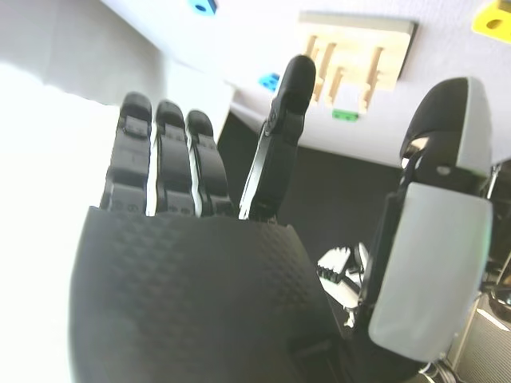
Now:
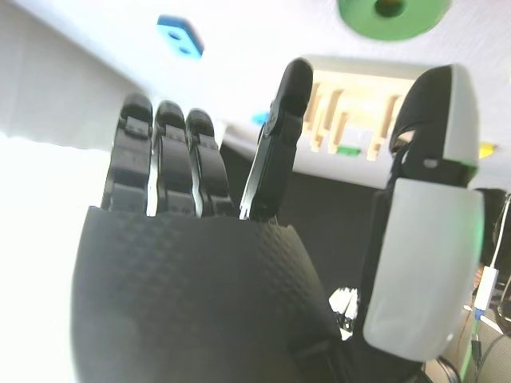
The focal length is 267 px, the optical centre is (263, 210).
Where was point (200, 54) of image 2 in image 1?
[214, 11]
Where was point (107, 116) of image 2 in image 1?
[126, 75]
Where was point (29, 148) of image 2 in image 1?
[60, 97]
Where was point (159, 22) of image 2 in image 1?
out of view
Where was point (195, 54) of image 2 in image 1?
[209, 11]
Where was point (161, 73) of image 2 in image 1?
[178, 32]
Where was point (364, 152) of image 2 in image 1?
[361, 116]
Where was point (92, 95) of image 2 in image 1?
[114, 53]
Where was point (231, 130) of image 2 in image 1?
[238, 96]
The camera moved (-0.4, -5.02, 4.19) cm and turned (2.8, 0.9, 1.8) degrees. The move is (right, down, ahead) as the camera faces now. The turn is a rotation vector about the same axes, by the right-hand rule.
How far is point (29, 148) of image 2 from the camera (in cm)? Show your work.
In image 1: (60, 97)
Lens distortion: too large to triangulate
Depth by eye ≈ 29.7 cm
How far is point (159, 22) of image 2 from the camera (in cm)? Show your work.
In image 1: out of view, so can't triangulate
Depth by eye ≈ 19.3 cm
